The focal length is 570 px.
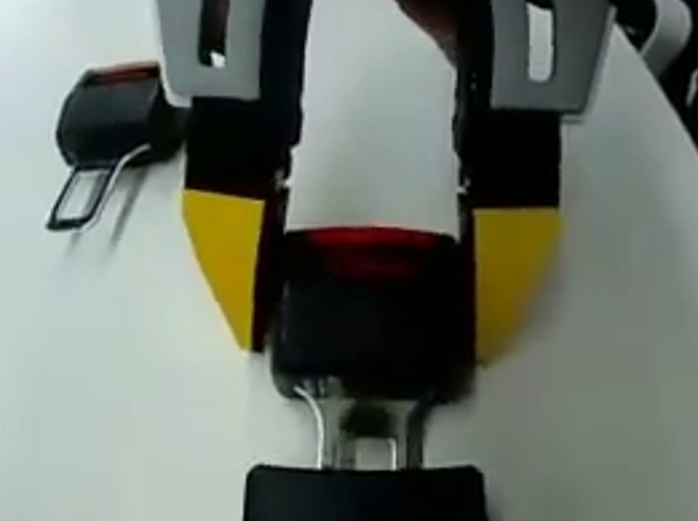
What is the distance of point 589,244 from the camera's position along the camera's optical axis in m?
0.188

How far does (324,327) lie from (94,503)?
80 millimetres

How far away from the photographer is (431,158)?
8.35 inches

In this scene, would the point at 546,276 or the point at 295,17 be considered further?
the point at 546,276

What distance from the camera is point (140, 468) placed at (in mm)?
141

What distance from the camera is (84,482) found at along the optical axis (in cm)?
13.8

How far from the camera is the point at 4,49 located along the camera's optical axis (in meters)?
0.301

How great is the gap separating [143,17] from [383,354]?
0.873ft

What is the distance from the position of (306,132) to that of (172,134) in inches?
2.06

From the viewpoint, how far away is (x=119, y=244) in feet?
0.623

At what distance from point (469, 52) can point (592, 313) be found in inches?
3.65

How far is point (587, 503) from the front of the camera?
0.133m

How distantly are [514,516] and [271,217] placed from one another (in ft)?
0.328

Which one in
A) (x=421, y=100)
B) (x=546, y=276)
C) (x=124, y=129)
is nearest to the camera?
(x=546, y=276)

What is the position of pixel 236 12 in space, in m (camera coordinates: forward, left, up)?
(0.124, 0.026, 0.060)

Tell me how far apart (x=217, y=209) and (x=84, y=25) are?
247 mm

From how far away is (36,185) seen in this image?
21.3cm

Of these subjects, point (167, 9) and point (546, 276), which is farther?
point (546, 276)

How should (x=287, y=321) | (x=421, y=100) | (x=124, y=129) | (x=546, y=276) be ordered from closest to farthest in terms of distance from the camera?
(x=287, y=321), (x=546, y=276), (x=124, y=129), (x=421, y=100)

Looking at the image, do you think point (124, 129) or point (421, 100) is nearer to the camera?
point (124, 129)

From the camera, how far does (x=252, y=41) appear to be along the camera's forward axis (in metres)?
0.126

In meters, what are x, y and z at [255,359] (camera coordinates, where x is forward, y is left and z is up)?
(0.161, 0.027, -0.028)

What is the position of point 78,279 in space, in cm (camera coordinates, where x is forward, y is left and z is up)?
(18.1, 9.3, -0.3)
